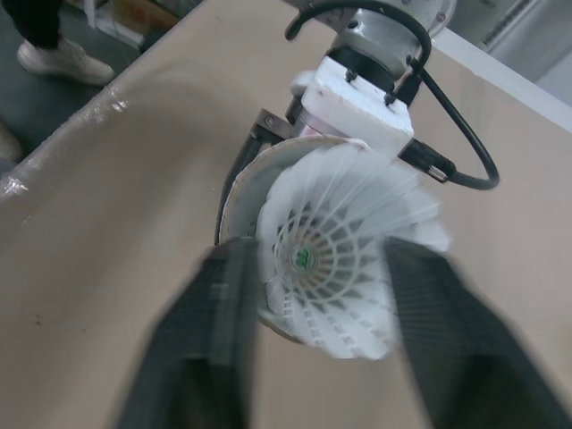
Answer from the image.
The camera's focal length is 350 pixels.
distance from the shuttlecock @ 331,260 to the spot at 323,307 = 0.018 m
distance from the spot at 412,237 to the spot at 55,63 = 1.280 m
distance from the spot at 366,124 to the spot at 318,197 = 0.036 m
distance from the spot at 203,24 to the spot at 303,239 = 0.328 m
